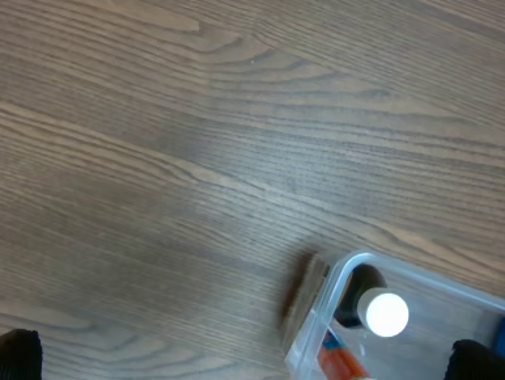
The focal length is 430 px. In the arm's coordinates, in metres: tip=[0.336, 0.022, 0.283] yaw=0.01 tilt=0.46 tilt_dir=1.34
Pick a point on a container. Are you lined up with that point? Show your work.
Container: at (457, 313)
Going straight down, the gripper lands at: (204, 240)
Offset right in the picture ≈ 0.243 m
Offset up in the picture ≈ -0.072 m
Picture right, in the arm's axes = (cos(yaw), sin(yaw)) = (cos(0.01), sin(0.01)) = (1.000, 0.010)
Picture up, in the arm's axes = (-sin(yaw), cos(yaw)) = (-0.010, 1.000)
Move = offset right · picture right + offset up · picture up = 0.243 · (1.000, 0.010) + (-0.072) · (-0.010, 1.000) = (0.244, -0.070) m
Target = tip + move = (0.336, 0.022) + (0.244, -0.070) = (0.580, -0.048) m
Distance to move = √(0.244² + (-0.070)²) = 0.254 m
Lined up (within 0.02 m)? 0.254 ≥ 0.02, so no
